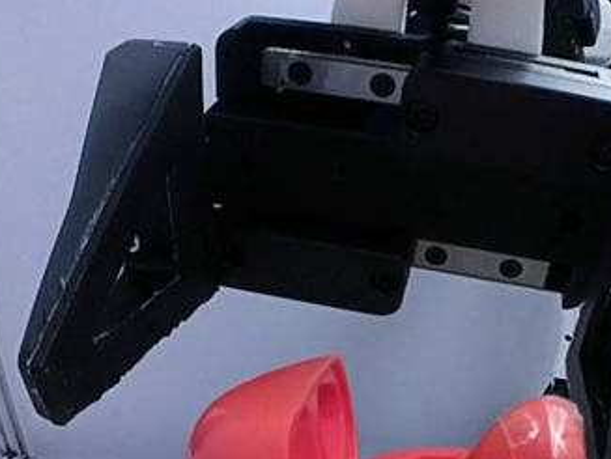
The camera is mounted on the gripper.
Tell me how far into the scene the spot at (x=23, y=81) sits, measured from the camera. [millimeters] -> around 800 mm
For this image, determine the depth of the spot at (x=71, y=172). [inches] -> around 32.2 in
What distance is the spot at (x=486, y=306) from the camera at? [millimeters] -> around 737 mm
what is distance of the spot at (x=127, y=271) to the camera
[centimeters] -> around 14.4 cm
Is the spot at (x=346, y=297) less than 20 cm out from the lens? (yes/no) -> yes
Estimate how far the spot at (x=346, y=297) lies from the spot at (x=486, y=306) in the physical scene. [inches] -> around 24.1 in
